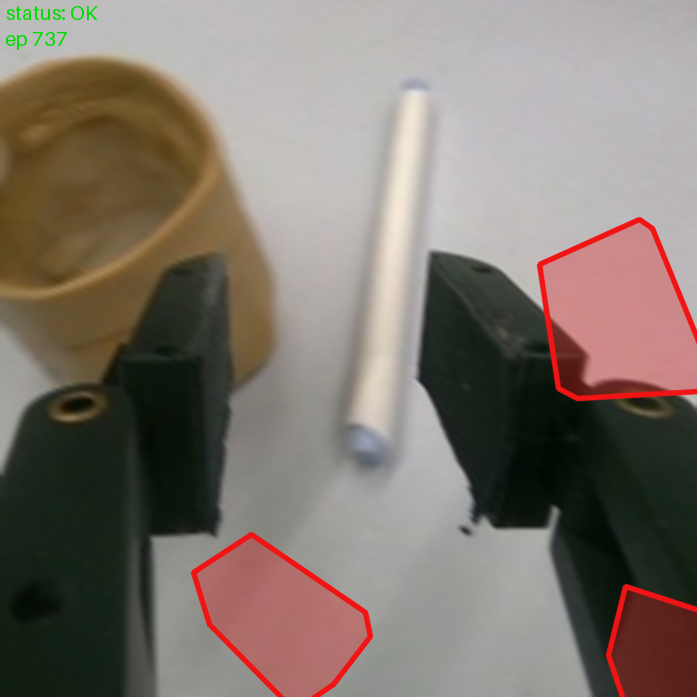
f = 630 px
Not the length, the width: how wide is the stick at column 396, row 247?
~0.6 in
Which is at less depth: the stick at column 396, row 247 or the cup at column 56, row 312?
The cup
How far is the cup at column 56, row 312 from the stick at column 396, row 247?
~4.5 in
